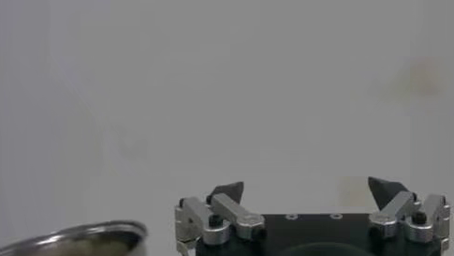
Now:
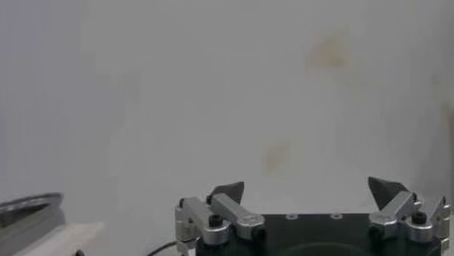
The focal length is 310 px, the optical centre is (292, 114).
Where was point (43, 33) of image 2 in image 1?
[135, 54]
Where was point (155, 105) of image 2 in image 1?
[232, 127]
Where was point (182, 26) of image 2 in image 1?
[262, 48]
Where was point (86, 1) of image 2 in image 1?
[174, 24]
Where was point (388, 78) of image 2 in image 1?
out of view
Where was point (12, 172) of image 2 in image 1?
[104, 182]
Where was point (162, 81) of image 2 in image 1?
[240, 103]
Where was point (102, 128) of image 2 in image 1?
[182, 147]
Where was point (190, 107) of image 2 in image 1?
[266, 131]
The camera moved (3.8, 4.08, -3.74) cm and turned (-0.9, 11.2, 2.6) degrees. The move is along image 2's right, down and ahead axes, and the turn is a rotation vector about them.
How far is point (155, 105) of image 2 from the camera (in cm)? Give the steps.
In image 1: (232, 127)
Lens distortion: small
Without the rotation = (232, 127) rotated by (0.9, -11.2, -2.6) degrees = (166, 127)
Parallax in y = 127 - 105 = 22 px
Pixels from centre = 127 - 114 = 13 px
Depth = (focal length × move down - pixels from centre × move ahead) / parallax = (310 × 4.08 - 13 × (-3.74)) / 22 = (1264.8 - (-48.62)) / 22 = 1313.42 / 22 = 59.7 cm
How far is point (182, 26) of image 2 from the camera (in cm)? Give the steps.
In image 1: (262, 48)
Lens distortion: small
Without the rotation = (262, 48) rotated by (0.9, -11.2, -2.6) degrees = (195, 43)
Parallax in y = 43 - 26 = 17 px
Pixels from centre = 43 - 114 = -71 px
Depth = (focal length × move down - pixels from centre × move ahead) / parallax = (310 × 4.08 - (-71) × (-3.74)) / 17 = (1264.8 - 265.54) / 17 = 999.26 / 17 = 58.8 cm
